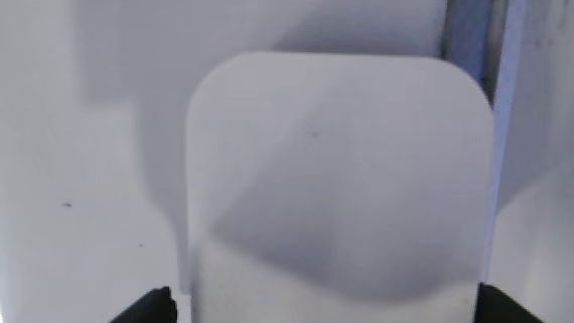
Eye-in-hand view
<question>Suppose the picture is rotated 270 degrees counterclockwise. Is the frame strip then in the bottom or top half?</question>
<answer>bottom</answer>
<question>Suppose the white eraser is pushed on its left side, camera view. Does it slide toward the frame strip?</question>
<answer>yes</answer>
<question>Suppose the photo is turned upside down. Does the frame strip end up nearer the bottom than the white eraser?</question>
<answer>yes</answer>
